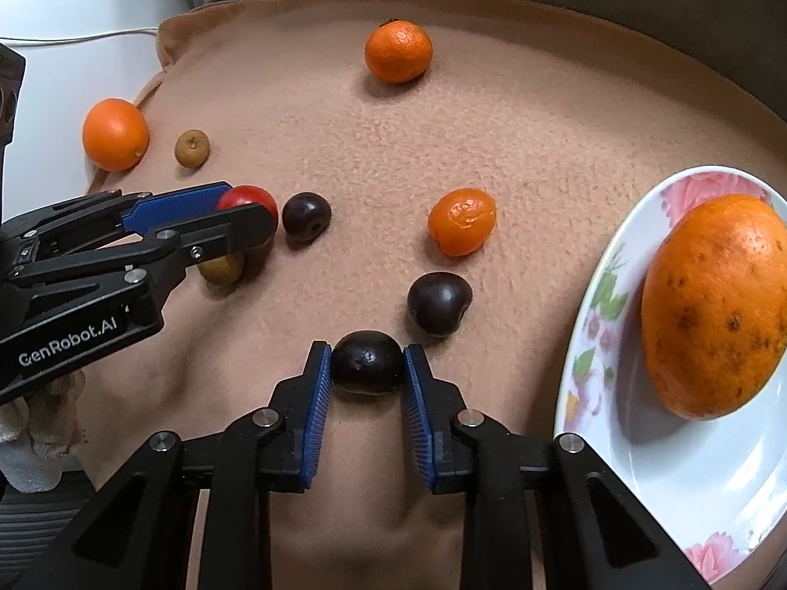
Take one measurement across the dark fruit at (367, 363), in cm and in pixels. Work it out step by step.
Real span ~ 2.2 cm
Opposite edges: (366, 392), (369, 330)
Span in the image = sqrt((369 - 366)**2 + (392 - 330)**2) = 62 px
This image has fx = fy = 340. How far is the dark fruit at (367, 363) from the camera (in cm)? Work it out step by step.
Distance = focal length * real span / span in the image = 340 * 2.2 / 62 = 12.1 cm
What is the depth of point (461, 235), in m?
0.113
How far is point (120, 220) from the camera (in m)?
0.125
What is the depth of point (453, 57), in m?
0.155
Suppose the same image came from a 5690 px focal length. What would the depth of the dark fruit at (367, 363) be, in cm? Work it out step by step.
Distance = focal length * real span / span in the image = 5690 * 2.2 / 62 = 201.9 cm
